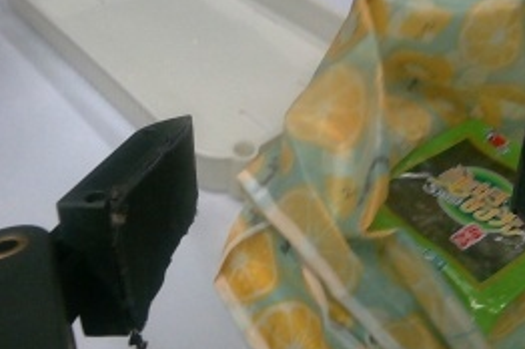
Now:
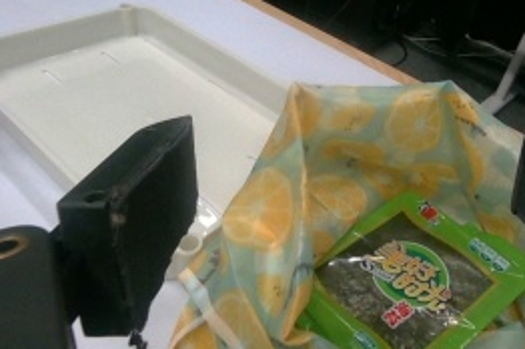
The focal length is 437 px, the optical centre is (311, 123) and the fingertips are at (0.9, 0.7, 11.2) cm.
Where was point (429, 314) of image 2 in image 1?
[502, 239]
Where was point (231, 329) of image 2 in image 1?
[298, 227]
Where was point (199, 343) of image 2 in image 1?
[253, 254]
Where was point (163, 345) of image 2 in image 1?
[215, 253]
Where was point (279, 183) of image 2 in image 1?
[349, 80]
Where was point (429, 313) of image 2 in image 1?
[502, 238]
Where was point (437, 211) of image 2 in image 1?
[506, 139]
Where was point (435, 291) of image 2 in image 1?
[507, 217]
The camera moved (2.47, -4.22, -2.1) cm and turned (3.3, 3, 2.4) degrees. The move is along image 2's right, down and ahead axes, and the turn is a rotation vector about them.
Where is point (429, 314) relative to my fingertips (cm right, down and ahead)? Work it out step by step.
Match in image 1: (502, 239)
Lens distortion: small
Corrected for the turn = (502, 239) rotated by (-3.3, -3, -2.4) degrees = (483, 256)
Disparity in y = 256 - 314 = -58 px
Pixels from centre = 256 - 123 = 133 px
Depth = (focal length · move down - pixels from centre · move ahead) / disparity = (437 · (-4.22) - 133 · (-2.1)) / (-58) = (-1844.14 - (-279.3)) / (-58) = -1564.84 / (-58) = 27.0 cm
Right of the camera = (x - centre x) · depth / focal length = (429 - 311) · 27.0 / 437 = 7.3 cm
Down from the camera = (y - centre y) · depth / focal length = (314 - 123) · 27.0 / 437 = 11.8 cm
From the fingertips = (right, down, depth) - fingertips = (7.3, 11.8, 27.0) - (0.9, 0.7, 11.2) = (6.4, 11.1, 15.8) cm
Would the fingertips close on that exact spot? no
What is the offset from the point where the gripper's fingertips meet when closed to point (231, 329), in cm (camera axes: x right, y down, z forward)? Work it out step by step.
Match in image 1: (298, 227)
Lens distortion: small
Corrected for the turn = (298, 227) rotated by (-3.3, -3, -2.4) degrees = (280, 255)
Disparity in y = 255 - 329 = -74 px
Pixels from centre = 255 - 123 = 132 px
Depth = (focal length · move down - pixels from centre · move ahead) / disparity = (437 · (-4.22) - 132 · (-2.1)) / (-74) = (-1844.14 - (-277.2)) / (-74) = -1566.94 / (-74) = 21.2 cm
Right of the camera = (x - centre x) · depth / focal length = (231 - 311) · 21.2 / 437 = -3.9 cm
Down from the camera = (y - centre y) · depth / focal length = (329 - 123) · 21.2 / 437 = 10.0 cm
From the fingertips = (right, down, depth) - fingertips = (-3.9, 10.0, 21.2) - (0.9, 0.7, 11.2) = (-4.8, 9.3, 10.0) cm
Would the fingertips close on that exact spot? no
